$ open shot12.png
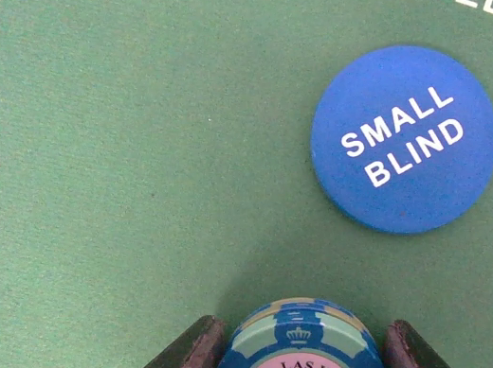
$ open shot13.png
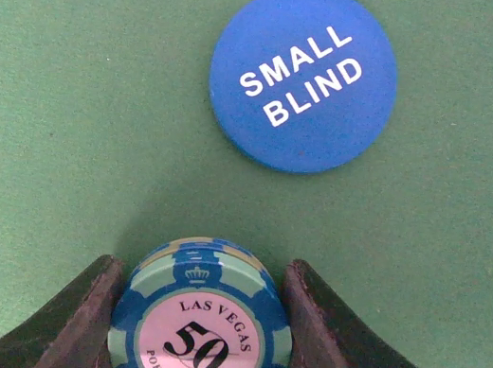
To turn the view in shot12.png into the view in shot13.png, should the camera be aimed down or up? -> Down
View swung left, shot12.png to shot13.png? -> No
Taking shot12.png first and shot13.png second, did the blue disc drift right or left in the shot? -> Left
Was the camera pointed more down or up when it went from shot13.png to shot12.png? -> Up
